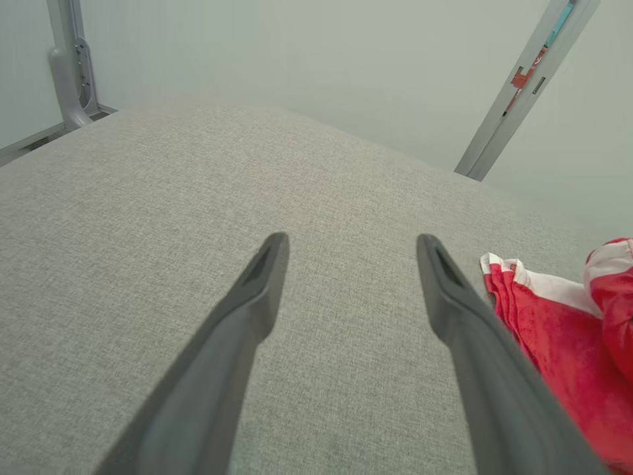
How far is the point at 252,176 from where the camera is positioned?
315 millimetres

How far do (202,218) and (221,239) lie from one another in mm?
28

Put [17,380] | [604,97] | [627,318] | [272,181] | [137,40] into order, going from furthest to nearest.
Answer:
[137,40] > [604,97] > [272,181] > [627,318] > [17,380]

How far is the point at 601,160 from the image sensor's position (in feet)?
2.10

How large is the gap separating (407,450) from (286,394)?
0.07 m

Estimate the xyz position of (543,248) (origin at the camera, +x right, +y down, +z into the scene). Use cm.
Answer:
(25.6, 1.2, 33.8)

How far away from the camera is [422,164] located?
0.44m

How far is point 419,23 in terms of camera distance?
1.937 ft

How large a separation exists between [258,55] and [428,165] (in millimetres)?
501

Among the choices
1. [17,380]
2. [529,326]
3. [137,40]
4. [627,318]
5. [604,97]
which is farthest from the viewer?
[137,40]

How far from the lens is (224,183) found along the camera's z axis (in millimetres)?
299

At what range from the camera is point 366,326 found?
222mm

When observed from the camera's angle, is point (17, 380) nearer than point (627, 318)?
Yes

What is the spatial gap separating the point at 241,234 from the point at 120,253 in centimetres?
8.1

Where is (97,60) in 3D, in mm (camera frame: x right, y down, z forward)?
(-559, -453, 827)

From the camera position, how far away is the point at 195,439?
5.8cm

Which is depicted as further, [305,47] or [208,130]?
[305,47]

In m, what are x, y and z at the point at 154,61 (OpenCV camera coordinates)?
(-0.394, -0.430, 0.790)

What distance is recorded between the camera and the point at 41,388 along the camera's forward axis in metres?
0.17

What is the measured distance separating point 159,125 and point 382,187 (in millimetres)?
257

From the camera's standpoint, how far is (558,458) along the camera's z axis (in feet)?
0.16

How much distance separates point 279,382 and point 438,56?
0.68 metres
